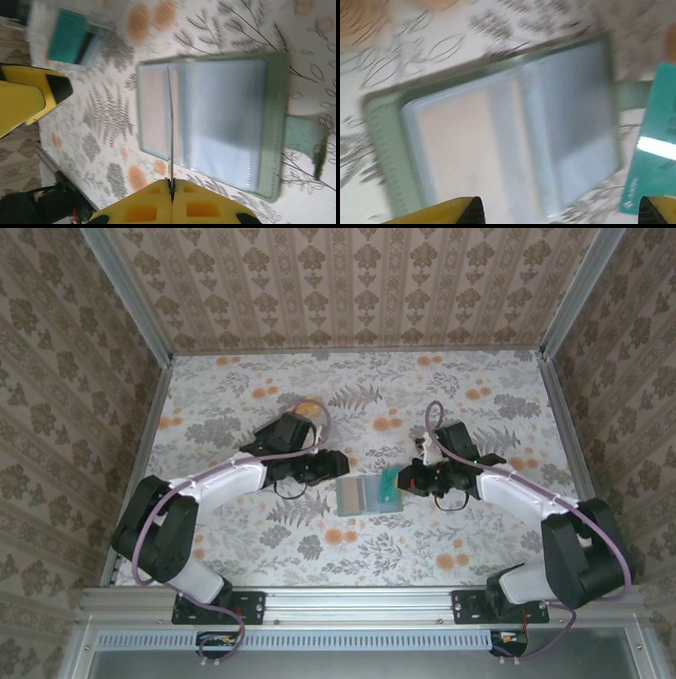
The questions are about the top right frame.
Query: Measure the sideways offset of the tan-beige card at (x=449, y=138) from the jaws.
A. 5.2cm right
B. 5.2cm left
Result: B
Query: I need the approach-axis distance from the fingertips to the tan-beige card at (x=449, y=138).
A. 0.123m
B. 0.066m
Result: B
